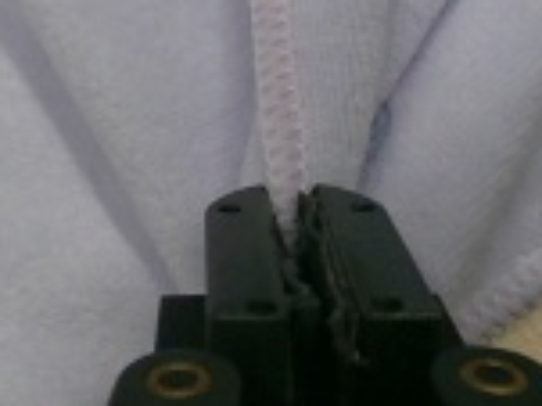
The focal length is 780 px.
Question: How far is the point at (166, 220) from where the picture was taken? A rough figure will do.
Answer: 0.11m

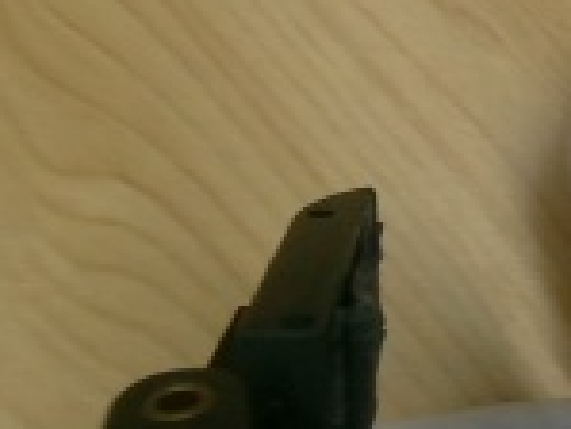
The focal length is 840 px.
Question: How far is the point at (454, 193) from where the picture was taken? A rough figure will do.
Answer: 0.15m

